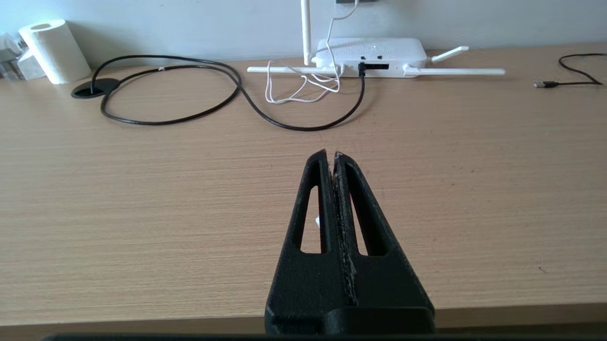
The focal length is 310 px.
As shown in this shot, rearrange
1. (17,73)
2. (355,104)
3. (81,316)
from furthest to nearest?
(17,73) > (355,104) > (81,316)

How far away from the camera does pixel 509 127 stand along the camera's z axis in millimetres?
460

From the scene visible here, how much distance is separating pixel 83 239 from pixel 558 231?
1.666ft

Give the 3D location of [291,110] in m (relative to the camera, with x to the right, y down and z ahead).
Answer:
(-0.019, -0.105, 0.509)

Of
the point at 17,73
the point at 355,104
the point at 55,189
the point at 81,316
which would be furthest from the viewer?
the point at 17,73

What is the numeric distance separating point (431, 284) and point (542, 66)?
552 mm

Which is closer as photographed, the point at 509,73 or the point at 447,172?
the point at 447,172

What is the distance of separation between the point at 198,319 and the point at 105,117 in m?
0.389

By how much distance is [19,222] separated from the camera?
349mm

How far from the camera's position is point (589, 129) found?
451 mm

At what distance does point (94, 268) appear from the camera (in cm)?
30.5

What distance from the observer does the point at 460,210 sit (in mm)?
352

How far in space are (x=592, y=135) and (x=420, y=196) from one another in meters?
0.297

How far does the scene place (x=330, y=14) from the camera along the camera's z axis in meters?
0.633

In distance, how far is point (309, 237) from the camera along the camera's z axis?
302 millimetres

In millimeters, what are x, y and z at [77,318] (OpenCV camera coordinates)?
(-200, 128, 273)

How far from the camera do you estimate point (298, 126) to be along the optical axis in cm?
47.5

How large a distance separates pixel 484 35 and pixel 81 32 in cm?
86.7

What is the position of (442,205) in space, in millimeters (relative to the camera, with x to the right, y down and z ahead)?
(162, 36, 359)

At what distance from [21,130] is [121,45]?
0.307 meters

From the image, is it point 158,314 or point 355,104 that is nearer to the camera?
point 158,314

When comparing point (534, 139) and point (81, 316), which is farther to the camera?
point (534, 139)

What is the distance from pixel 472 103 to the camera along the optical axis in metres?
0.503
